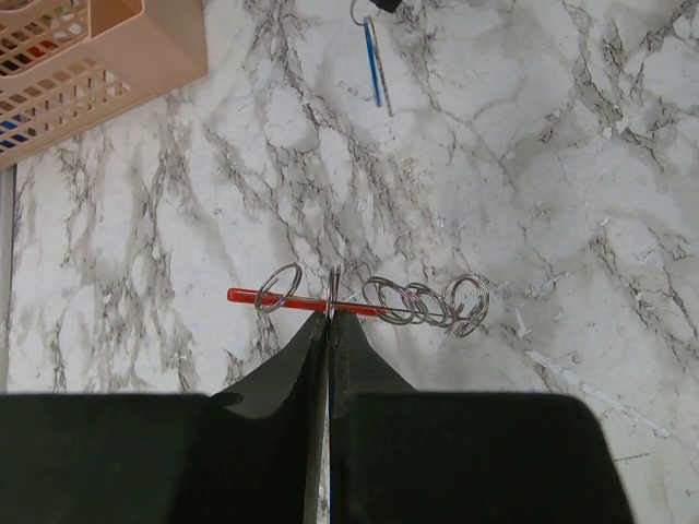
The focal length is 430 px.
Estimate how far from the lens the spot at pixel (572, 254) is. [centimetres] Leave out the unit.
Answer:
29.8
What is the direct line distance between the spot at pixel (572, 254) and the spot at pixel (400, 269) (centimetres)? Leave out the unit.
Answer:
12.4
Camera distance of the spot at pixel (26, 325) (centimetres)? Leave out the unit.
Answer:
46.8
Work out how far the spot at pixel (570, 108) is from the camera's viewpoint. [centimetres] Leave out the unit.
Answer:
31.8
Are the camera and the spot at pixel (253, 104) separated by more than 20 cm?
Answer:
yes
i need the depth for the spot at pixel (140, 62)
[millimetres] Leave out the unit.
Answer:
416
